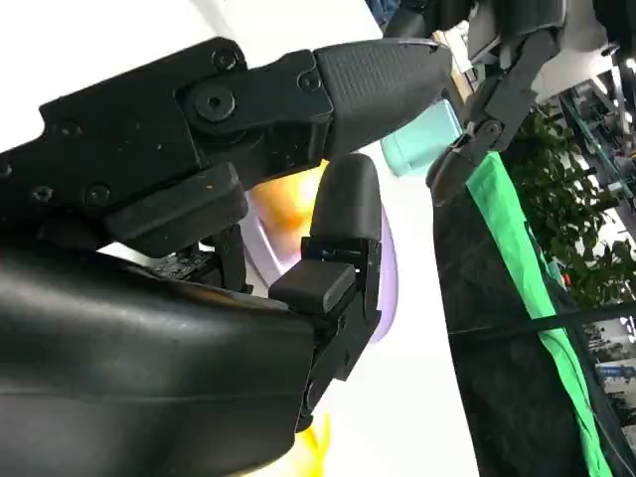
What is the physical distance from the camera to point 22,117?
157 millimetres

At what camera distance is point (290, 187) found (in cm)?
23.2

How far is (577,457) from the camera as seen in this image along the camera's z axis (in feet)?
2.503

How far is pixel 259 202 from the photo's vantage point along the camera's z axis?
0.750 feet

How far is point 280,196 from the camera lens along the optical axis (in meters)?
0.230

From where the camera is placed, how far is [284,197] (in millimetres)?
230
